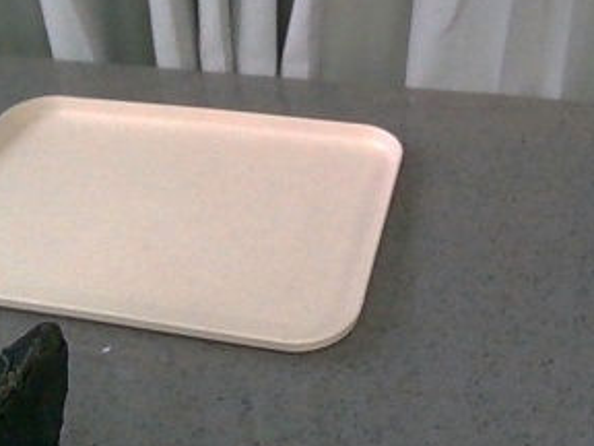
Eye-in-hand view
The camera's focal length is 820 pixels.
Quick one: depth of point (308, 290)?
1. 10.5 inches 2. 18.8 inches 3. 3.3 inches 4. 5.9 inches
2
From where the camera is, is the plate located at (145, 215) the more distant one compared to point (578, 108)?
1. No 2. Yes
1
depth check: point (471, 385) beyond point (335, 145)?
1. No 2. Yes
1
Is it point (355, 124) or point (106, 323) that's farther from the camera?
1. point (355, 124) 2. point (106, 323)
1
the depth at point (487, 217)?
1. 32.3 inches 2. 20.8 inches 3. 8.6 inches 4. 13.3 inches
2
Determine the distance from point (355, 124) to the plate located at (145, 215).
1. 6.7 inches 2. 3.1 inches 3. 1.5 inches 4. 0.7 inches
1
